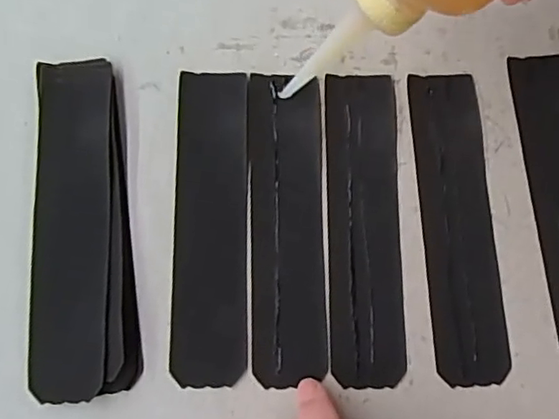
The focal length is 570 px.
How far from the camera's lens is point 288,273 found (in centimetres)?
24.9

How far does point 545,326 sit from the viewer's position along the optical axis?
0.790 ft

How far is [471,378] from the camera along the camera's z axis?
0.24 meters

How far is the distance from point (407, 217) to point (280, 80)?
0.09 metres

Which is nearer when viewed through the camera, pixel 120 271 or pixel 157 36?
pixel 120 271

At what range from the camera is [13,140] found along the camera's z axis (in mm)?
266

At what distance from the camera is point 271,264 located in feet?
0.82

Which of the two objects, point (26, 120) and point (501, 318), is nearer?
point (501, 318)

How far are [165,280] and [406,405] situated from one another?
0.12 metres

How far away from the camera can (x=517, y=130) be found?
260mm

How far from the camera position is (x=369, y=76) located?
0.27 m

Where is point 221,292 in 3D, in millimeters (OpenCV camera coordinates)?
(-25, 36, 250)

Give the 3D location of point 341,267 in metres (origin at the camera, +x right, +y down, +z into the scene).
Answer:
(0.027, 0.026, 0.248)

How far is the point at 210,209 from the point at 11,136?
0.10 meters

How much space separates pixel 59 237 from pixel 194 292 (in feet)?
0.21

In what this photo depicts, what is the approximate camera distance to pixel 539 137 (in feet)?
0.85

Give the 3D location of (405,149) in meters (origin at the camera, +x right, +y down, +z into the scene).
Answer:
(0.058, -0.028, 0.260)

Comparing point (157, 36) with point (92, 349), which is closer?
point (92, 349)

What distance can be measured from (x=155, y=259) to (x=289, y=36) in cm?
12.3

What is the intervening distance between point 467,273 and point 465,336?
0.088 feet

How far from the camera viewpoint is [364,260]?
24.9 cm
